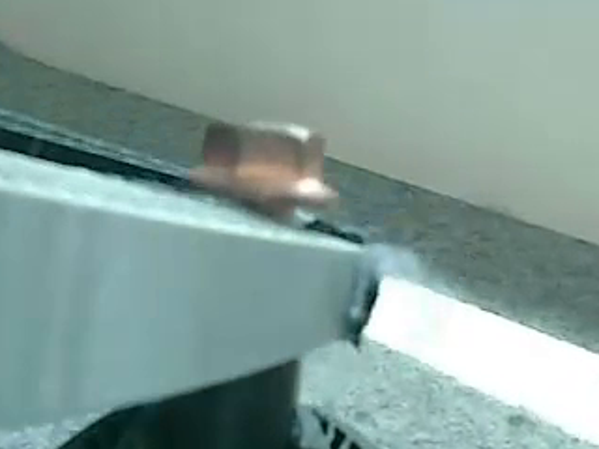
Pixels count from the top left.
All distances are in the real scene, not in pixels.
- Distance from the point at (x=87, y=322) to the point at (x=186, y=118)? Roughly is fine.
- As the crow flies, the point at (x=186, y=118) to the point at (x=87, y=322) is 54 centimeters.
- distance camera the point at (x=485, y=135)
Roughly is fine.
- The depth at the point at (x=485, y=135) is 50 centimeters.
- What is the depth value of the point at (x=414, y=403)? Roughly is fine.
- The point at (x=414, y=403) appears at a camera distance of 34 centimeters.
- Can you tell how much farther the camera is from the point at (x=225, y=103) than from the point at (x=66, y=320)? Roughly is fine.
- The distance from the camera to the point at (x=225, y=103) exceeds that to the point at (x=66, y=320) by 54 centimeters.
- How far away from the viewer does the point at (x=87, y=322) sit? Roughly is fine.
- From the viewpoint of this photo, the point at (x=87, y=322) is 7 centimeters away.
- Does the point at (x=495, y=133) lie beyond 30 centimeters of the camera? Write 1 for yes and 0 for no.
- 1
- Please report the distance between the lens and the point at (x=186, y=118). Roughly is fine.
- The distance from the camera to the point at (x=186, y=118) comes out to 61 centimeters.
